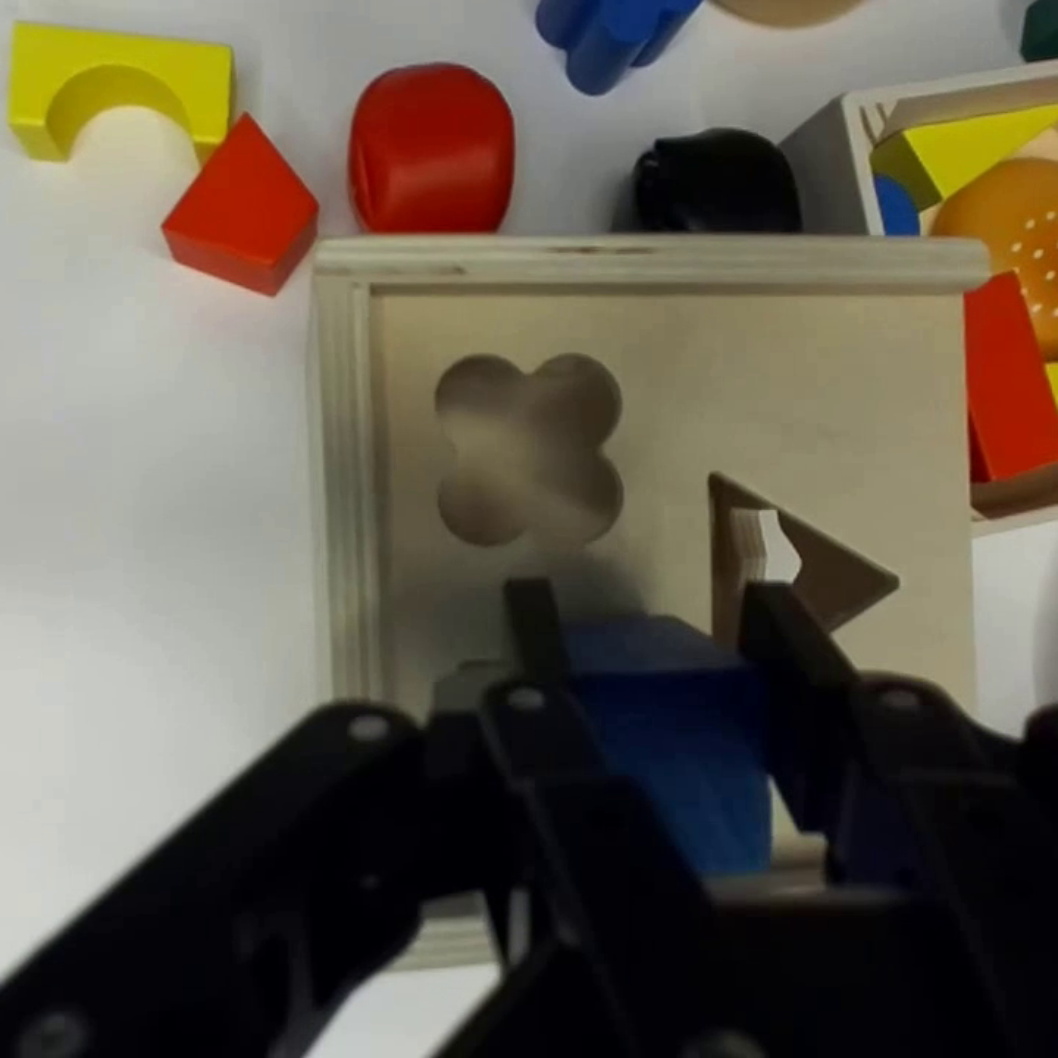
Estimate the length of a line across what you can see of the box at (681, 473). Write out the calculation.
Actual span ≈ 13.8 cm
Edge pixels: (315, 476), (965, 472)
Span in the image = sqrt((965 - 315)^2 + (476 - 472)^2) = 650 px
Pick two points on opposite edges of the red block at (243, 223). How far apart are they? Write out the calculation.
Actual span ≈ 4.0 cm
Edge pixels: (208, 272), (288, 163)
Span in the image = sqrt((288 - 208)^2 + (272 - 163)^2) = 135 px
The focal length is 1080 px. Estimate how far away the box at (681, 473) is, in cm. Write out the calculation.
Depth = focal length * actual span / span in the image = 1080 * 13.8 / 650 = 22.9 cm
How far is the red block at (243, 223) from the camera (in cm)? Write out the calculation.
Depth = focal length * actual span / span in the image = 1080 * 4.0 / 135 = 32.0 cm
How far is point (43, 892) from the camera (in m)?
0.325
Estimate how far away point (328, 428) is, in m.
0.208
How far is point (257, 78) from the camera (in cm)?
34.0
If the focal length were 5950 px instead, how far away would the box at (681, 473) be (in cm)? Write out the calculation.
Depth = focal length * actual span / span in the image = 5950 * 13.8 / 650 = 126.3 cm
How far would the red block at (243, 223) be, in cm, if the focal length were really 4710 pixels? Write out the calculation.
Depth = focal length * actual span / span in the image = 4710 * 4.0 / 135 = 139.6 cm
